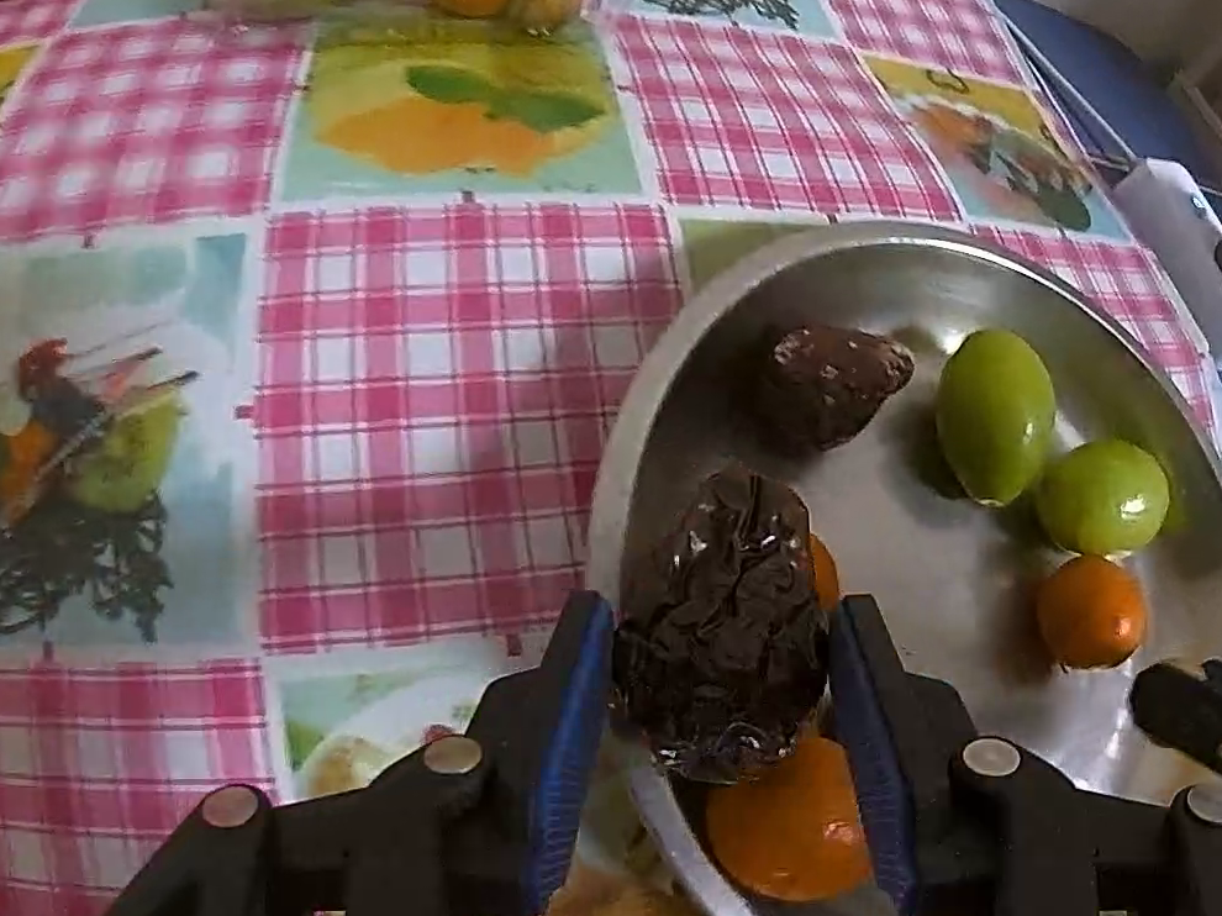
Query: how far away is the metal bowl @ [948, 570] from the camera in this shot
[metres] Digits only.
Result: 0.222
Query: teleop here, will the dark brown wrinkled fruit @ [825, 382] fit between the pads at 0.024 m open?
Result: no
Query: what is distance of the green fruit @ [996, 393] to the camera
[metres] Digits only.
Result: 0.217
